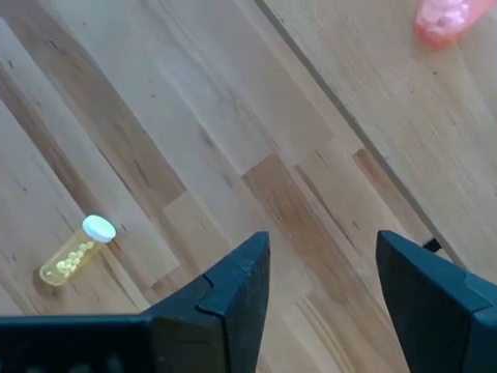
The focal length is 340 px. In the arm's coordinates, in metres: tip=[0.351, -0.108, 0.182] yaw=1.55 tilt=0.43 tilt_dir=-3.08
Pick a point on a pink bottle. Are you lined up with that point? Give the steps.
Pink bottle: at (445, 19)
Going straight down, the gripper lands at: (316, 222)
Error right in the image ≈ 0.054 m
Error up in the image ≈ 0.094 m
Image right, in the arm's axes = (cos(yaw), sin(yaw)) = (cos(1.55), sin(1.55)) = (0.021, 1.000)
Image up, in the arm's axes = (-sin(yaw), cos(yaw)) = (-1.000, 0.021)
Move = error right · image right + error up · image up = 0.054 · (0.021, 1.000) + 0.094 · (-1.000, 0.021) = (-0.093, 0.056) m
Target = tip + move = (0.351, -0.108) + (-0.093, 0.056) = (0.258, -0.052) m
Length of the move = √((-0.093)² + 0.056²) = 0.109 m
Lined up (within 0.02 m)? 0.109 ≥ 0.02, so no
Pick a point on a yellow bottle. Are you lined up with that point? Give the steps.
Yellow bottle: at (90, 238)
Going straight down, the gripper lands at: (316, 222)
Error right in the image ≈ -0.196 m
Error up in the image ≈ -0.015 m
Image right, in the arm's axes = (cos(yaw), sin(yaw)) = (cos(1.55), sin(1.55)) = (0.021, 1.000)
Image up, in the arm's axes = (-sin(yaw), cos(yaw)) = (-1.000, 0.021)
Move = error right · image right + error up · image up = -0.196 · (0.021, 1.000) + (-0.015) · (-1.000, 0.021) = (0.011, -0.196) m
Target = tip + move = (0.351, -0.108) + (0.011, -0.196) = (0.362, -0.304) m
Length of the move = √(0.011² + (-0.196)²) = 0.196 m
Lined up (within 0.02 m)? 0.196 ≥ 0.02, so no
